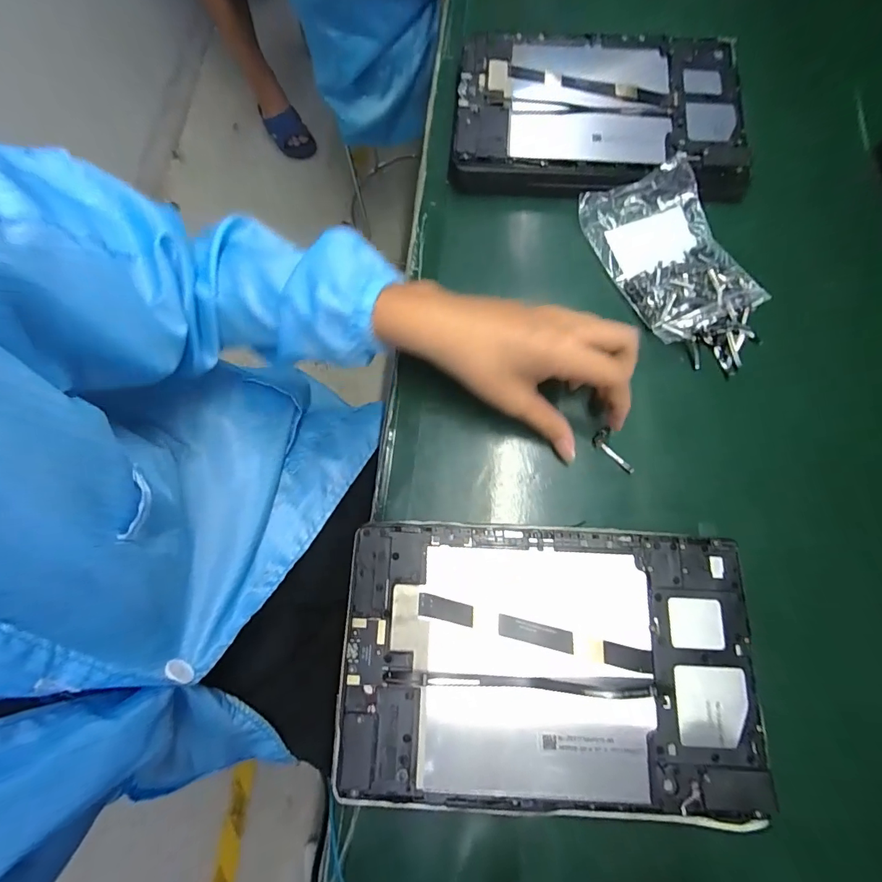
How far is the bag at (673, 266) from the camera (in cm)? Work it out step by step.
Edges: (621, 185), (734, 372)
Real size ≈ 17.2 cm
Size in pixels = √((734 − 621)² + (372 − 185)²) = 218 px
Focal length ≈ 440 px
Depth = focal length × real size / size in pixels = 440 × 17.2 / 218 = 34.7 cm
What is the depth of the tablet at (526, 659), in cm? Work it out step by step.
Edges: (342, 665), (756, 693)
Real size ≈ 24.7 cm
Size in pixels = √((756 − 342)² + (693 − 665)²) = 415 px
Depth = focal length × real size / size in pixels = 440 × 24.7 / 415 = 26.2 cm
